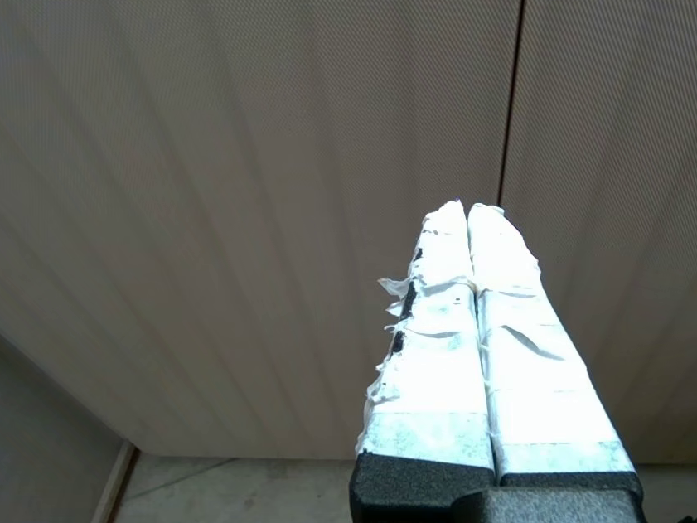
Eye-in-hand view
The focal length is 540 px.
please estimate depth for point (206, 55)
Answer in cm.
Around 26.5 centimetres

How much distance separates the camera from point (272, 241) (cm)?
Around 36.8 centimetres

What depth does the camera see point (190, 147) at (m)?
Around 0.313 metres

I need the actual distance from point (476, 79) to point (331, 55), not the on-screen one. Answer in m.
Around 0.070 metres

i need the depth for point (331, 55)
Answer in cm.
Around 25.5 centimetres

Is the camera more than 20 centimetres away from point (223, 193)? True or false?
True

